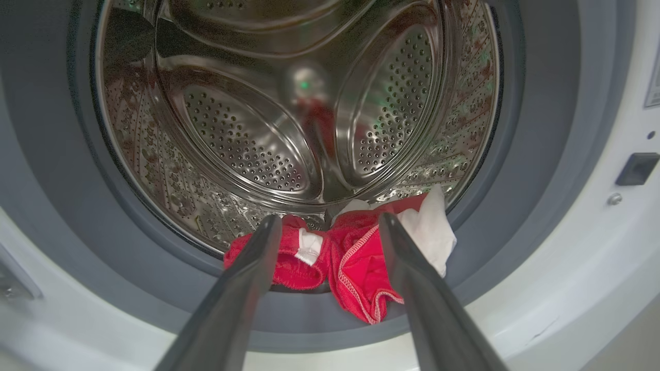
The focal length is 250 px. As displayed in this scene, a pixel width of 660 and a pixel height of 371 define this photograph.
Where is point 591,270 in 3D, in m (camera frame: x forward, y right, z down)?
(0.158, 0.175, 0.062)

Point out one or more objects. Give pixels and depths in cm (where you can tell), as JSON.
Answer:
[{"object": "grey gasket", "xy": [541, 154], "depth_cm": 11.9}, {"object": "drum", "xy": [288, 129]}]

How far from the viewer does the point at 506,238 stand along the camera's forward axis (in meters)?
0.143

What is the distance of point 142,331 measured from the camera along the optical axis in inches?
6.60

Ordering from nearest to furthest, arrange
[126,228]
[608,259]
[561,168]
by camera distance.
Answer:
[561,168] < [608,259] < [126,228]

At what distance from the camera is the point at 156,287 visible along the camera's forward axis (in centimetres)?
19.5

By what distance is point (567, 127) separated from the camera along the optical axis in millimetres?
102

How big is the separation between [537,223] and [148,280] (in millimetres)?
270

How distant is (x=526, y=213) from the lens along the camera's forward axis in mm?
130

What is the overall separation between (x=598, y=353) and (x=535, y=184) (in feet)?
0.655

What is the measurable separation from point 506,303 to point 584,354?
0.103 meters

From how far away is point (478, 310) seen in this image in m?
0.173

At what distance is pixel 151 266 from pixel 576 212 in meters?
0.300

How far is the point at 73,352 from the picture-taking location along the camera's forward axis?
0.492 ft

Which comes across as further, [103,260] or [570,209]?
[103,260]

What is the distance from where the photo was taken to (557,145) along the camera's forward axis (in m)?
0.109

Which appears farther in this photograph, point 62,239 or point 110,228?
point 110,228

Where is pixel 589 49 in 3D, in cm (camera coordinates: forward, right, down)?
(8.5, 9.4, -4.7)
